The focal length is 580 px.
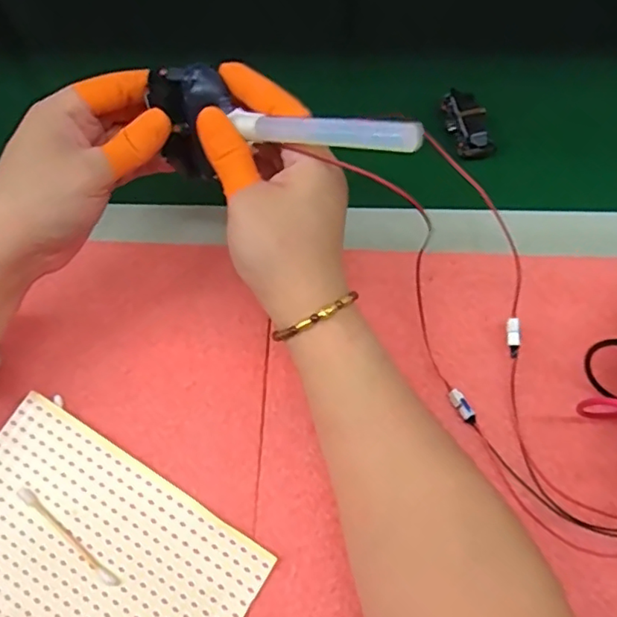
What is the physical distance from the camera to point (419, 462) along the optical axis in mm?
253

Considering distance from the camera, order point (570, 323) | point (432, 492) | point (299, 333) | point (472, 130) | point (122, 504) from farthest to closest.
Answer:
point (472, 130)
point (570, 323)
point (122, 504)
point (299, 333)
point (432, 492)

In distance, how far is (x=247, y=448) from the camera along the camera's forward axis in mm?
330

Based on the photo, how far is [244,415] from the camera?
336mm

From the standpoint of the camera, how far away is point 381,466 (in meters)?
0.256

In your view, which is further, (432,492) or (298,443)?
(298,443)

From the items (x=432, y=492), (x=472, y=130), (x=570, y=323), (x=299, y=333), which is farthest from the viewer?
(x=472, y=130)

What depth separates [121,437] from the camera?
0.334m

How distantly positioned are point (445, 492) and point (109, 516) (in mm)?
183

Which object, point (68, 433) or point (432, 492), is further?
point (68, 433)

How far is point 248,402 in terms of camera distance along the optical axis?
338 millimetres

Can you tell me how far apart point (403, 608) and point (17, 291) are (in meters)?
0.242

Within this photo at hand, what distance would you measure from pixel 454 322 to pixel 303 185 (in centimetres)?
13.8

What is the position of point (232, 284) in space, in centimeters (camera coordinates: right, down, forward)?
(-4.8, -1.5, 36.1)

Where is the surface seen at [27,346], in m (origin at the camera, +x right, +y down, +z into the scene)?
(-0.173, 0.024, 0.356)

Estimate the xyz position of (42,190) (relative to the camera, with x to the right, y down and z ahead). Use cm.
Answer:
(-12.7, -5.6, 27.6)

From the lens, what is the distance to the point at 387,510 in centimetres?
25.2

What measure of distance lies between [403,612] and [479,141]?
0.299 metres

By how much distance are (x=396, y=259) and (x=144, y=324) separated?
0.162 meters

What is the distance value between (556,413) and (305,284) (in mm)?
171

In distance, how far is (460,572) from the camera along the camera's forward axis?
0.240 metres

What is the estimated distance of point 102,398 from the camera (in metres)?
0.341
